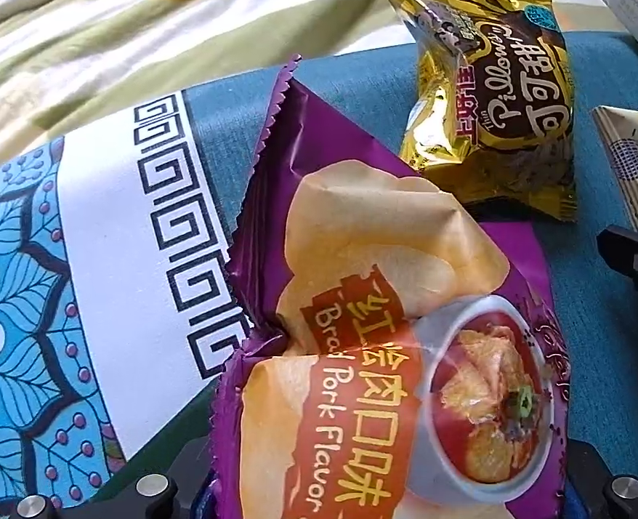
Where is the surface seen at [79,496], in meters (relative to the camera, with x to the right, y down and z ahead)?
(-0.086, 0.078, 0.122)

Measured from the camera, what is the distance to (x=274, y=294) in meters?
0.085

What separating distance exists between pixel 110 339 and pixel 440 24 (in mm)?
156

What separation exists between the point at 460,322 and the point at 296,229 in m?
0.036

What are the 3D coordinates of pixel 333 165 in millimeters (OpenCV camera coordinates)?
(3, -20, 92)

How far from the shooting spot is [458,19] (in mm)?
139

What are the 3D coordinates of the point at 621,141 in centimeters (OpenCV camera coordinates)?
(9.9, -4.2, 12.1)

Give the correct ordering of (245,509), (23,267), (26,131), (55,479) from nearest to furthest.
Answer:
1. (245,509)
2. (55,479)
3. (23,267)
4. (26,131)

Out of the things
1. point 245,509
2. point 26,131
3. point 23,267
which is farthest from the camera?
point 26,131

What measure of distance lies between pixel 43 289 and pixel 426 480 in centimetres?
14.8

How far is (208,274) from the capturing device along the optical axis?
152mm

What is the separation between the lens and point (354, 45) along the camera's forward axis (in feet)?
1.373

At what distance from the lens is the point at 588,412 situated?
13.8 centimetres

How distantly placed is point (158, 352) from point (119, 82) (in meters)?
0.360

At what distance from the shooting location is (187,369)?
0.140 m

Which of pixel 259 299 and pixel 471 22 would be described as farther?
pixel 471 22

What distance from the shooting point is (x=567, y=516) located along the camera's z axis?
0.067m

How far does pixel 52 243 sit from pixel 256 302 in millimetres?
116

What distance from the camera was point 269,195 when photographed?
0.088 meters

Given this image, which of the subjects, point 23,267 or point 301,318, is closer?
point 301,318

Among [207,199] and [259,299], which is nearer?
[259,299]

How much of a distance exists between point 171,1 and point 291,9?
150 millimetres

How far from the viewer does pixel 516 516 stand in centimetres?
6.3
